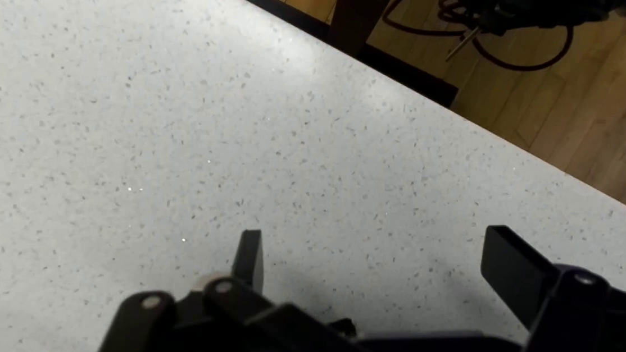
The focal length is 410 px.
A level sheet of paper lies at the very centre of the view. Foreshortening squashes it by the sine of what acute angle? around 87 degrees
